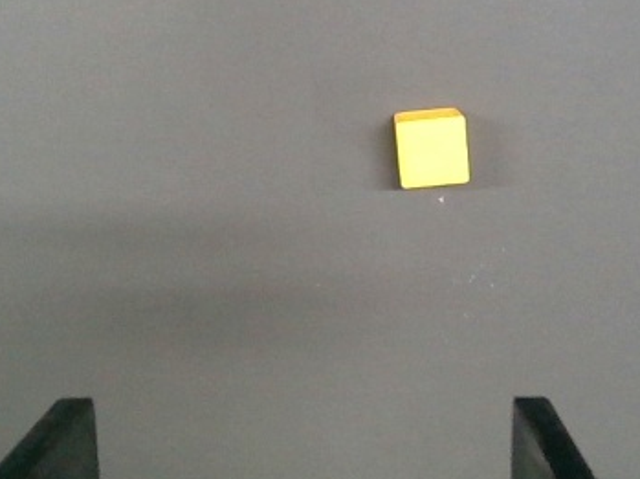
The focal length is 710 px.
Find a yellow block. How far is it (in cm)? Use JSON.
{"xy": [431, 136], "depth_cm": 51.7}
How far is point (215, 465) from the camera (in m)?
0.638
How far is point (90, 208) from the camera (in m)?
0.589
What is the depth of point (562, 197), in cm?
57.6
